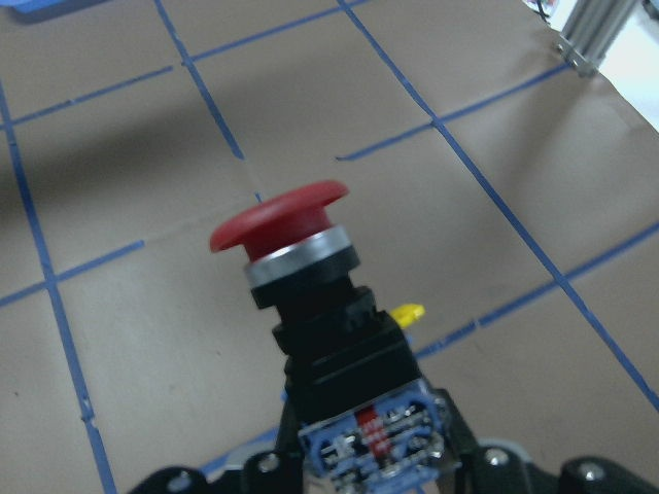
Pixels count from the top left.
Q: Straight-line distance, the spot at (583,449) to the spot at (355,167)?
1. 56.6 cm
2. 23.9 cm
3. 15.5 cm
4. 36.8 cm
A: 4
Q: What distance separates the spot at (311,36) from the camera?
1. 132.8 cm
2. 66.4 cm
3. 93.9 cm
4. 187.8 cm
A: 2
Q: Between the spot at (355,167) and the spot at (583,449), which is nearer the lens?
1. the spot at (355,167)
2. the spot at (583,449)
A: 2
Q: Depth to the spot at (310,358), please.
1. 19.8 cm
2. 13.3 cm
3. 5.9 cm
4. 8.9 cm
A: 2
Q: How far off is the spot at (192,480) from the spot at (311,36)?
1. 65.6 cm
2. 33.8 cm
A: 1
Q: Is the spot at (487,396) set back farther from the camera than the spot at (192,480)?
1. No
2. Yes
A: 2
Q: What's the distance between the spot at (638,54) and the spot at (487,396)?
1. 52.5 cm
2. 24.6 cm
3. 112.0 cm
4. 239.0 cm
A: 1
Q: More than 35 cm between the camera and the spot at (638,54)?
1. Yes
2. No
A: 1
